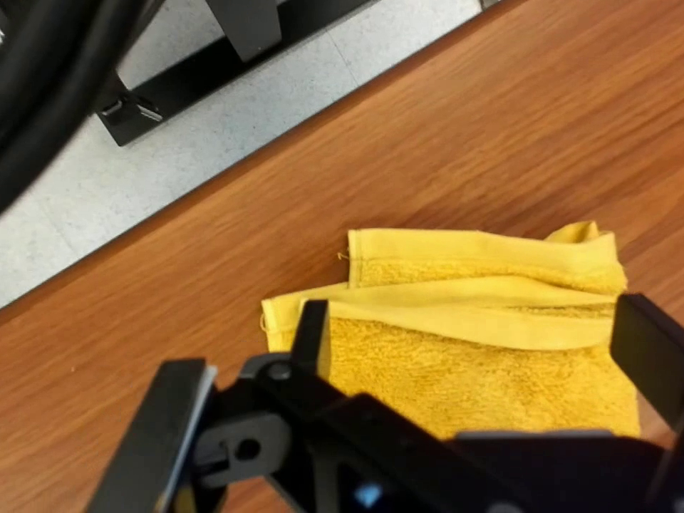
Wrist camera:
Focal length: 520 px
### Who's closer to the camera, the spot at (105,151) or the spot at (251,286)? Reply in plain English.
Comparing the spot at (105,151) with the spot at (251,286), the nearer to the camera is the spot at (251,286).

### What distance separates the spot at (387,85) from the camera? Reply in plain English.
The estimated depth of the spot at (387,85) from the camera is 24.0 cm.

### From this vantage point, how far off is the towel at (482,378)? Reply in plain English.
Relative to the camera, the towel at (482,378) sits at a depth of 25.7 cm.

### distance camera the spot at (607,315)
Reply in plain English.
In this image, the depth of the spot at (607,315) is roughly 25.0 cm.

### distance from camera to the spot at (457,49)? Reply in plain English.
The image puts the spot at (457,49) at a depth of 23.9 cm.

